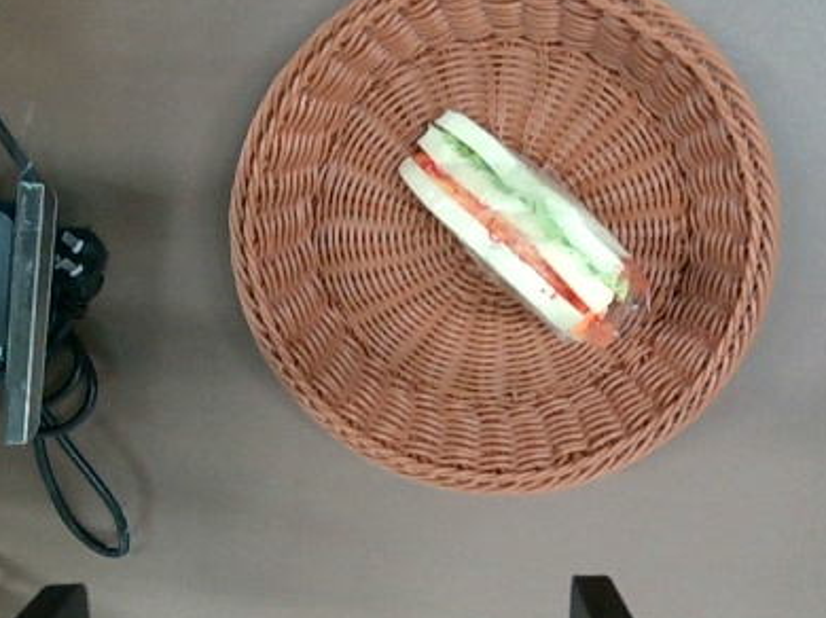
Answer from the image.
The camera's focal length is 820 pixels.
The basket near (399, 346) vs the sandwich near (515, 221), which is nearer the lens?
sandwich
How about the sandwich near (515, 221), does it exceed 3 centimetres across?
yes
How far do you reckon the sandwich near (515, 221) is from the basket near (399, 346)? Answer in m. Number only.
0.138
